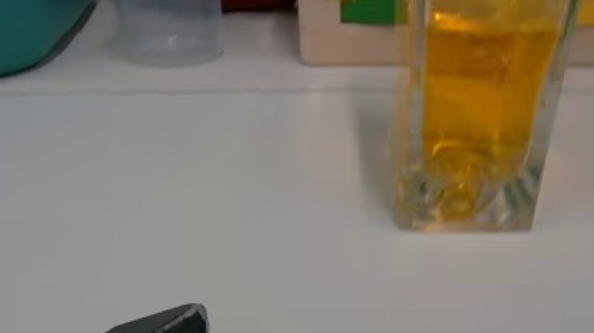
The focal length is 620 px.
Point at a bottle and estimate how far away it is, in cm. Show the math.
Pixel: (487, 87)
Opposite edges: (404, 41), (564, 67)
Size in the image = sqrt((564 - 404)**2 + (67 - 41)**2) = 162 px
True size ~ 5.5 cm
Distance from the camera = focal length * true size / size in the image = 620 * 5.5 / 162 = 21.0 cm
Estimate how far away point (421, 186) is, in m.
0.235
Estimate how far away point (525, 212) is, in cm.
23.7
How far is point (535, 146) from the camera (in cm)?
22.4
